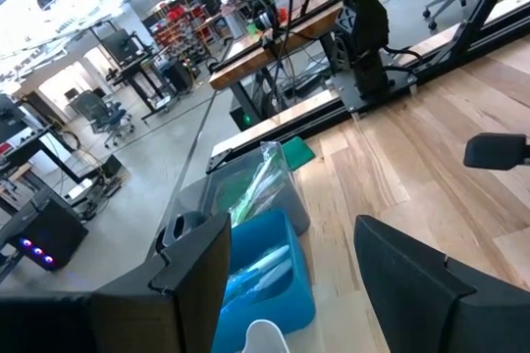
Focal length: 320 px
[request] Side of the blue bin located at <266, 231> with respect to the end effector: left or right?
[reply] left
[request] How far is it, along the gripper's heading, from the fingertips to the blue bin located at <266, 231>? A rough figure will do.
[reply] around 26 cm
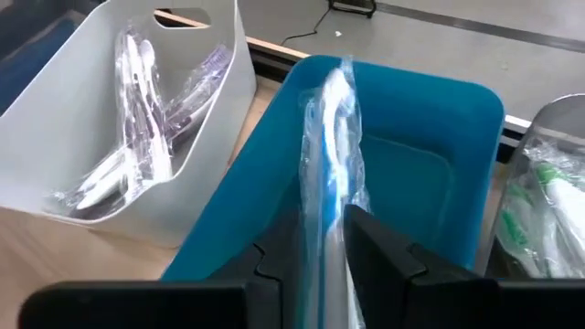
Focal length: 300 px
[request] Side of the smooth teal bin located at <433, 117> with respect to the end effector: left or right?
[reply] right
[request] How far is it, along the gripper's heading, from the fingertips to the smooth teal bin located at <433, 117>? A rough figure will do.
[reply] around 10 cm
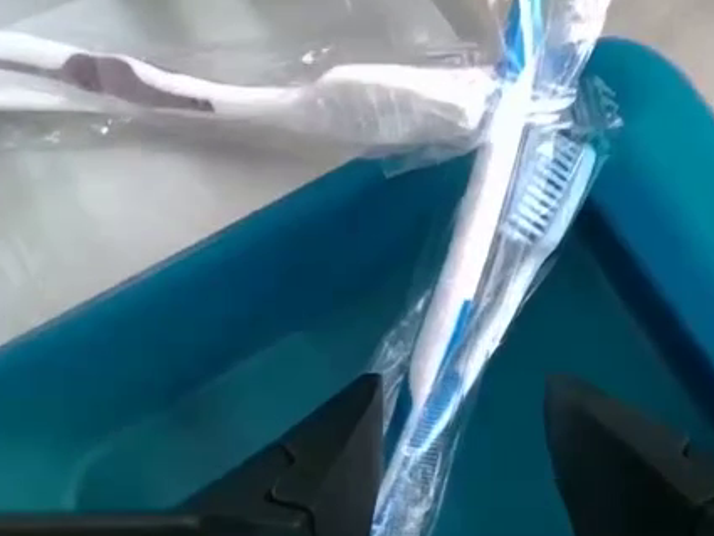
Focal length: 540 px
[request] Side of the teal bin located at <691, 308> with respect to the end effector: left or right?
[reply] right
[request] How far is it, along the gripper's heading, from the fingertips to the teal bin located at <691, 308>? A rough figure will do.
[reply] around 3 cm
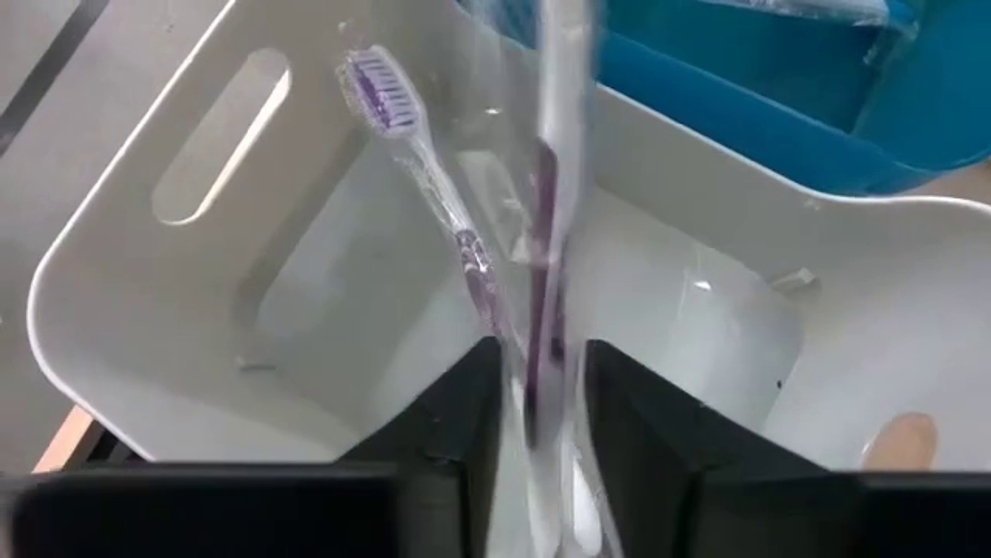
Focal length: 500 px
[request] Side of the white bin located at <307, 273> with respect to the end effector: left or right?
[reply] left
[request] How far is it, along the gripper's heading, from the fingertips to the blue bin located at <847, 113>? A rough figure will do.
[reply] around 11 cm
